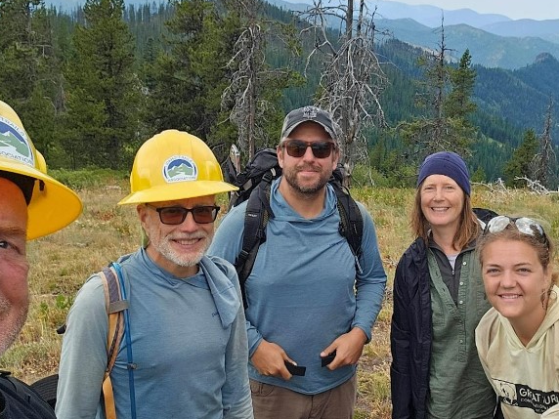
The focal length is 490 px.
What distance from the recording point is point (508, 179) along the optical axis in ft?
164

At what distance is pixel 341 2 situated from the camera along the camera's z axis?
1291 cm

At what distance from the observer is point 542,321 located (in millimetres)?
2107

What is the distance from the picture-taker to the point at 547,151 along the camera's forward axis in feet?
114

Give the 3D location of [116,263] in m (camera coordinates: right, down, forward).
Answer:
(-0.68, 0.23, 2.18)

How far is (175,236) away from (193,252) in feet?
0.33

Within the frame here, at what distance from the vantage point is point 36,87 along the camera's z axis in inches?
1317

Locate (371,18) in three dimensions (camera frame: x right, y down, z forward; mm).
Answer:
(2334, -4764, 12337)

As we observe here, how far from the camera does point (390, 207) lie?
13.7 m

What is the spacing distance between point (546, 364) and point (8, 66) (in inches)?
1451

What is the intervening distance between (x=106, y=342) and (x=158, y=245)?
446 millimetres

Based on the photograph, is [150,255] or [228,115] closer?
[150,255]

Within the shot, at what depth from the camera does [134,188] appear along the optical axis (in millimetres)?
2423

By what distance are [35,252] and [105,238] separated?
1.38m

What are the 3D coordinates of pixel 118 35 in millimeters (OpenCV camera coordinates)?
(-9350, -10266, 31300)

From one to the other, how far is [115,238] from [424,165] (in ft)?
32.2

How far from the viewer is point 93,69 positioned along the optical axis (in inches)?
1235

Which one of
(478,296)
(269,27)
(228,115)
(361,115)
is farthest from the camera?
(228,115)

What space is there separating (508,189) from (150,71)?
20135mm

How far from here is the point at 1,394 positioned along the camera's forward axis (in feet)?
4.71

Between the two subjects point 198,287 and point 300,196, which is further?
point 300,196

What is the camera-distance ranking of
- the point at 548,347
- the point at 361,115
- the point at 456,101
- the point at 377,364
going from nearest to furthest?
the point at 548,347, the point at 377,364, the point at 361,115, the point at 456,101

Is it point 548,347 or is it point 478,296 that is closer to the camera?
point 548,347
